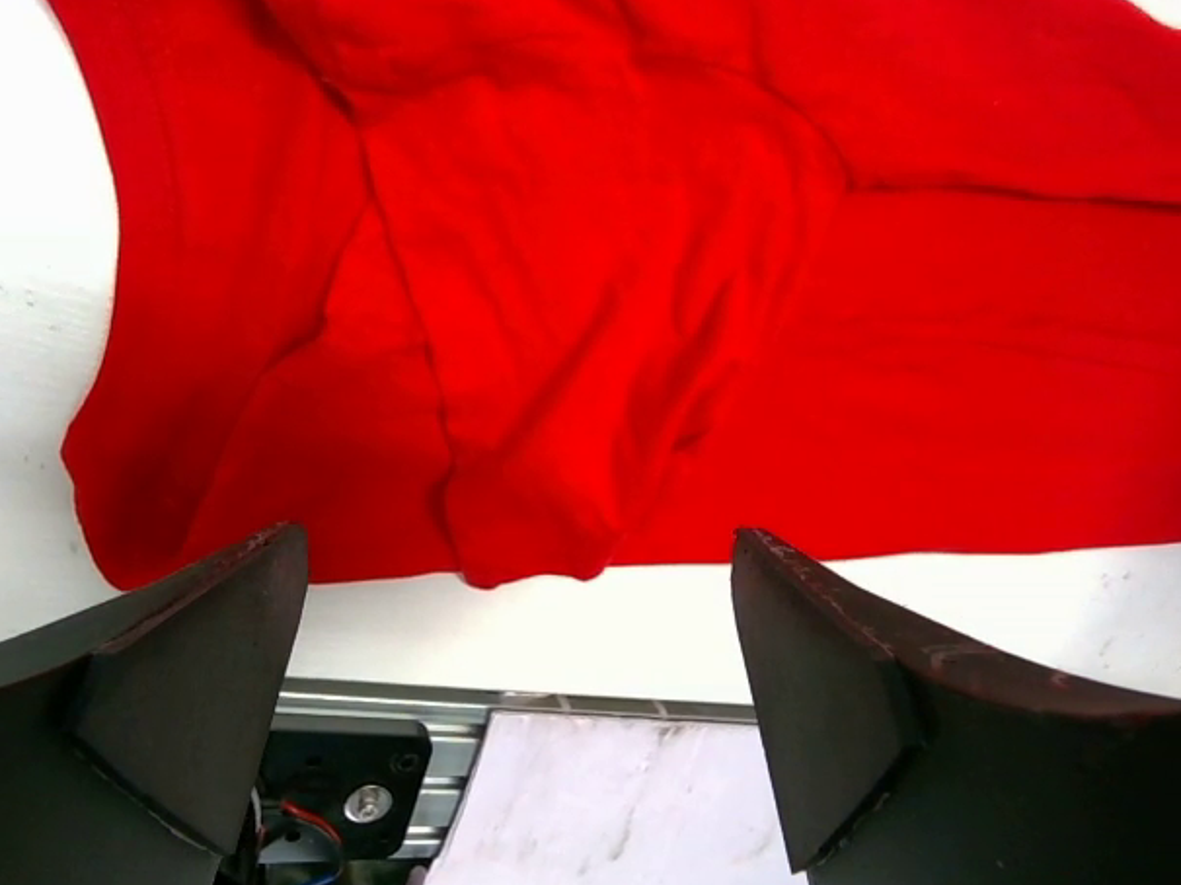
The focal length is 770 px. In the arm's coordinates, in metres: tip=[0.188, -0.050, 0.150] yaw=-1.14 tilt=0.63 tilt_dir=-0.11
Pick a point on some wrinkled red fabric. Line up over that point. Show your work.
Wrinkled red fabric: at (515, 279)
Going straight down, the gripper lands at: (393, 378)
Offset right in the picture ≈ 0.045 m
Offset up in the picture ≈ 0.032 m
Picture right, in the arm's axes = (cos(yaw), sin(yaw)) = (cos(-1.14), sin(-1.14)) = (0.418, -0.909)
Picture up, in the arm's axes = (-sin(yaw), cos(yaw)) = (0.909, 0.418)
Move = offset right * picture right + offset up * picture up = 0.045 * (0.418, -0.909) + 0.032 * (0.909, 0.418) = (0.048, -0.028) m
Goal = tip + move = (0.188, -0.050) + (0.048, -0.028) = (0.236, -0.078) m
Distance to move = sqrt(0.048^2 + (-0.028)^2) = 0.056 m
Lined up to begin with (within 0.02 m)? 0.056 >= 0.02, so no
